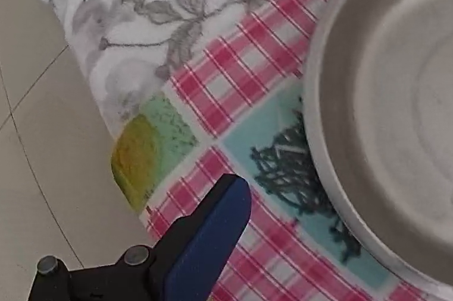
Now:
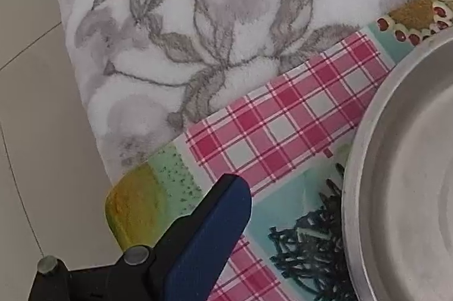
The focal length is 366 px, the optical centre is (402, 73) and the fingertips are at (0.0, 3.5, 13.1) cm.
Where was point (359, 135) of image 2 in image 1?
[311, 54]
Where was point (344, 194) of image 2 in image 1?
[306, 112]
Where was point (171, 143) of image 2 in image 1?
[160, 90]
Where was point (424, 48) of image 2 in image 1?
out of view
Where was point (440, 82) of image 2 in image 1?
out of view
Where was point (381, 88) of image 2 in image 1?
[327, 8]
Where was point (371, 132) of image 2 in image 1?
[322, 50]
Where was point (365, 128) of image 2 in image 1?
[315, 47]
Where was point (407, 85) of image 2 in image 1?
[353, 2]
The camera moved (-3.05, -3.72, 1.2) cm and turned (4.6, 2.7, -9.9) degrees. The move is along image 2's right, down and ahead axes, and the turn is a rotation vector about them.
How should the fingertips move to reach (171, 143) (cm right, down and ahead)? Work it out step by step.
Same point in image 1: (160, 90)
Lens distortion: too large to triangulate
Estimated depth ≈ 16.1 cm
Right of the camera ≈ -12.1 cm
Down from the camera ≈ 3.7 cm
From the fingertips = (right, down, depth) - fingertips = (-12.1, 3.7, 16.1) - (0.0, 3.5, 13.1) = (-12.1, 0.2, 3.0) cm
Between the fingers? no
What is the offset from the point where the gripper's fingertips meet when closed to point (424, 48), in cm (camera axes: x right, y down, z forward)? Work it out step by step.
Same point in image 1: out of view, so can't triangulate
Estimated depth ≈ 19.4 cm
Right of the camera = (x - centre x) · depth / focal length = (424 - 402) · 19.4 / 366 = 1.2 cm
Down from the camera = (y - centre y) · depth / focal length = (48 - 73) · 19.4 / 366 = -1.3 cm
From the fingertips = (right, down, depth) - fingertips = (1.2, -1.3, 19.4) - (0.0, 3.5, 13.1) = (1.2, -4.8, 6.3) cm
Between the fingers? no
